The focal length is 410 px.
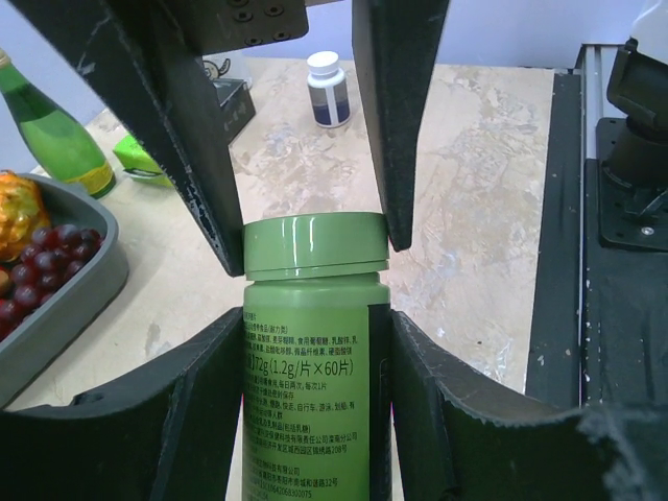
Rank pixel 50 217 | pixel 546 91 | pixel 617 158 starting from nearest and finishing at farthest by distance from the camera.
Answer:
1. pixel 617 158
2. pixel 50 217
3. pixel 546 91

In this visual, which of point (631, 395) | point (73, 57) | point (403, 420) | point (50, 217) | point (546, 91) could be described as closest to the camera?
point (73, 57)

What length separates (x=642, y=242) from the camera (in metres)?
0.365

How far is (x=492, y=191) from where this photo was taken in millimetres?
447

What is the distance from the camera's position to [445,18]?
0.089 meters

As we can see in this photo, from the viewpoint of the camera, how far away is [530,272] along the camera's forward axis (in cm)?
37.6

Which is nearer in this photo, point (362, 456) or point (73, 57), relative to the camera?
point (73, 57)

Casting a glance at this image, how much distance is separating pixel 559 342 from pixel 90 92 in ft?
2.516

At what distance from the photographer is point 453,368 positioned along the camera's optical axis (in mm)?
92

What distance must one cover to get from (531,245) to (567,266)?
0.037 m

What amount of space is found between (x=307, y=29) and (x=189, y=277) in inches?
13.37

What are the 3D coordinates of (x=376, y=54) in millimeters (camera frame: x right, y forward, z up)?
(8, 93, 46)

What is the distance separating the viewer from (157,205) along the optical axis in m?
0.511

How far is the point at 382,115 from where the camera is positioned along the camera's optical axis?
0.103 meters

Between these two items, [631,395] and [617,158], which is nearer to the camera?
[631,395]

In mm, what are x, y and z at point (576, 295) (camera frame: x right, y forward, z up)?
(208, 355, -37)

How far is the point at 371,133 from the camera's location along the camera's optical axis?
12.0 cm

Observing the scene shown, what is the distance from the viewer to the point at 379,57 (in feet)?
0.305

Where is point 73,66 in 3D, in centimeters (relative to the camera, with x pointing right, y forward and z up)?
(-5.8, 8.7, 4.1)

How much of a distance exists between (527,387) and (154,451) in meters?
0.306

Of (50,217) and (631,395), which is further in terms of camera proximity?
(50,217)

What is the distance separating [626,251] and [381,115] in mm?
370

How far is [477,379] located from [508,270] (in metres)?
0.321
